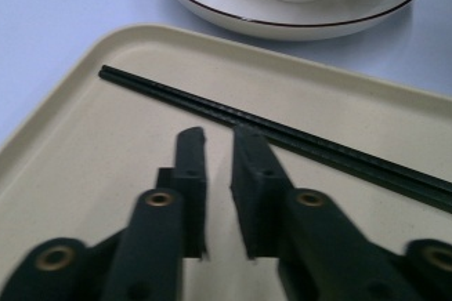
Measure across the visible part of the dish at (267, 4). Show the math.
Actual size ≈ 12.1 cm
Edge pixels: (183, 4), (407, 4)
Apparent size = 407 - 183 = 224 px
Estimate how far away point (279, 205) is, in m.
0.076
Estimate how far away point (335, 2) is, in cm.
19.6
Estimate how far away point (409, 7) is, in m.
0.198
